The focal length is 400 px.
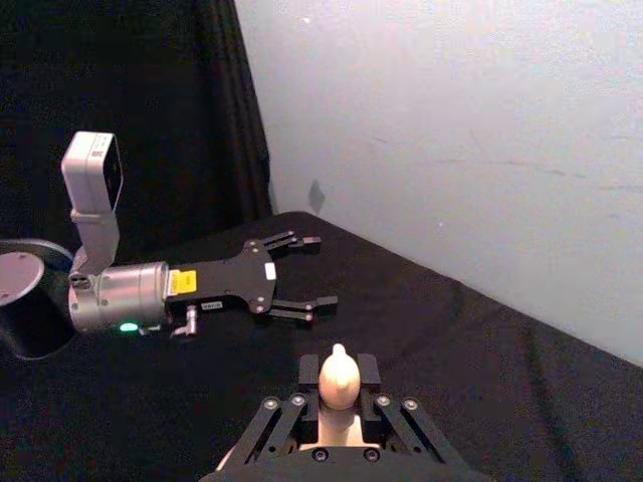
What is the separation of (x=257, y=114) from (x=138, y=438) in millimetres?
733

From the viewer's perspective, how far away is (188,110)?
2.907ft

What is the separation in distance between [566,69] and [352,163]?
0.367 meters

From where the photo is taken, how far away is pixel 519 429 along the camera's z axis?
332 millimetres

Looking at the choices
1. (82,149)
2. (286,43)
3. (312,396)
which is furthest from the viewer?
(286,43)

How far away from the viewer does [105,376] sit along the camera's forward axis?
45.3cm

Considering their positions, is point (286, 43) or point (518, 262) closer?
point (518, 262)

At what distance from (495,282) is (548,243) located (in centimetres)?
9.4

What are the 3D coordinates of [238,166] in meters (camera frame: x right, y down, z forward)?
(-0.191, -0.178, 0.938)

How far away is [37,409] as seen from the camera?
41.3 centimetres

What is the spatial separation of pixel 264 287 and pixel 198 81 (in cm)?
69.9

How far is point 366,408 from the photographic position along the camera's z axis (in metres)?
0.135

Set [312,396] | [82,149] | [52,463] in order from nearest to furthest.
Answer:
[312,396]
[82,149]
[52,463]

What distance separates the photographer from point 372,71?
571 mm

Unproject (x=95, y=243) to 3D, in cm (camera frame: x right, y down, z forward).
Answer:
(-16.1, 0.2, 28.2)

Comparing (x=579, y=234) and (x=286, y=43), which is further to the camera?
(x=286, y=43)

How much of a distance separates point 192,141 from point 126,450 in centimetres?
70.4

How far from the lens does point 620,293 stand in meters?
0.380

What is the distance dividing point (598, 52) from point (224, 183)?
0.799m

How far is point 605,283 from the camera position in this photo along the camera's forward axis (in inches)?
15.32

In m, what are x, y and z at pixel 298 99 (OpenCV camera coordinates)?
(-0.039, -0.274, 0.763)

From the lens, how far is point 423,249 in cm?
60.0

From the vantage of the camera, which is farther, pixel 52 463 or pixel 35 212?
pixel 35 212
